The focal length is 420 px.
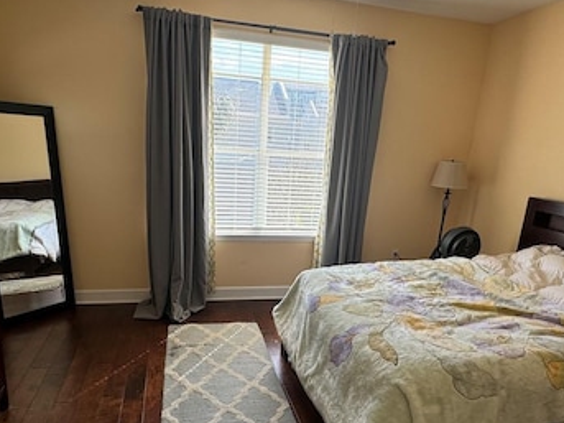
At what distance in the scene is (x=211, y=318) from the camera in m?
3.45

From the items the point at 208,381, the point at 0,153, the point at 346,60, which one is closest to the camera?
the point at 208,381

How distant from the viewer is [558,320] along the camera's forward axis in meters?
1.96

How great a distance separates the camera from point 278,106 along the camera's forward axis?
147 inches

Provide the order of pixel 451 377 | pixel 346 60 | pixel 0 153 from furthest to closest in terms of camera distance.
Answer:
pixel 346 60 → pixel 0 153 → pixel 451 377

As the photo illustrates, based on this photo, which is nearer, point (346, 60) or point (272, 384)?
point (272, 384)

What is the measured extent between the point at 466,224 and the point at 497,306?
7.32ft

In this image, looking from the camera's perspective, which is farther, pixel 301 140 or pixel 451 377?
pixel 301 140

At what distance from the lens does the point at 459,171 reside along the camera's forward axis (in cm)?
381

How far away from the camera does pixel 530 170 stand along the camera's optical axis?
11.6 feet

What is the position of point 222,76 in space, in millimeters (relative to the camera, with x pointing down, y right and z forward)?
(-1060, -475, 3566)

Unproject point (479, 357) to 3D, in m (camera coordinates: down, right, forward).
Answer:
(0.57, 0.77, 1.59)

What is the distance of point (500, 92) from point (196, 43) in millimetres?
2660

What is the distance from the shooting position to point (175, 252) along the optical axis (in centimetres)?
343

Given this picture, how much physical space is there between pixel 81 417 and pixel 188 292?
1.44 metres

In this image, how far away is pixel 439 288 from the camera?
2.45 metres

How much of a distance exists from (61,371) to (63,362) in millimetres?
101

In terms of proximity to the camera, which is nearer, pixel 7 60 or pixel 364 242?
pixel 7 60

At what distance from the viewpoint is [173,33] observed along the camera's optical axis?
3.27 m

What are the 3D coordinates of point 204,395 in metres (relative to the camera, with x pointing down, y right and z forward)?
(1.06, -0.44, 2.32)

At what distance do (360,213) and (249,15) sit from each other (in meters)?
1.86

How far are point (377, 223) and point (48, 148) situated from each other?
286 cm

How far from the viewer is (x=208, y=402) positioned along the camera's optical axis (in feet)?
7.41
